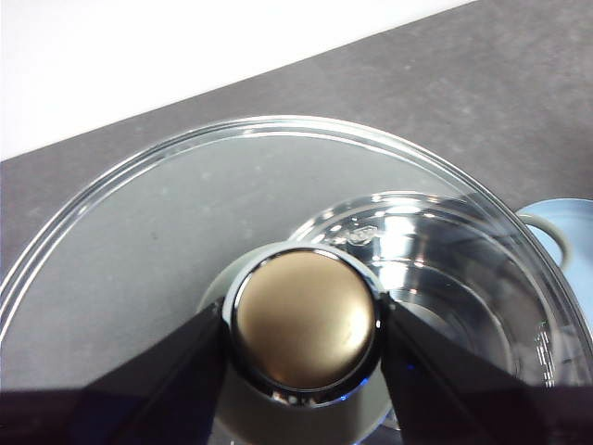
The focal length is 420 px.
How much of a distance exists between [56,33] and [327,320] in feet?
2.179

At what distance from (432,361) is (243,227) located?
417 millimetres

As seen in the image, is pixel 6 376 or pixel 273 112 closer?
pixel 6 376

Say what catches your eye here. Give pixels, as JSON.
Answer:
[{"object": "glass lid", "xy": [140, 223]}]

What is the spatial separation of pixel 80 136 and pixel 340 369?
0.766 m

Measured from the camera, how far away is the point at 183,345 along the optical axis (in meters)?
0.096

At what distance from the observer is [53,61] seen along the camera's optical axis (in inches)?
24.20

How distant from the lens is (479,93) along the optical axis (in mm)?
684

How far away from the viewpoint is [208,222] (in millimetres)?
499

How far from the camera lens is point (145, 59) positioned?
2.193 ft

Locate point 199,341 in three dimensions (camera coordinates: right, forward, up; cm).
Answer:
(-2.4, 9.9, -2.8)

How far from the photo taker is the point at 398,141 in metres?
0.190

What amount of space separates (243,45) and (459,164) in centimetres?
40.8

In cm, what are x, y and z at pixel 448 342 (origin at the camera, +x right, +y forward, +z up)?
(3.3, 9.6, -2.7)

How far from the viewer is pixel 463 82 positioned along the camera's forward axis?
0.708 meters

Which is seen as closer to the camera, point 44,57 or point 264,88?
point 44,57

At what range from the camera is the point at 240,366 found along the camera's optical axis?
0.107m

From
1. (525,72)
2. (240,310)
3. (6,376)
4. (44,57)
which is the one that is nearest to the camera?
(240,310)
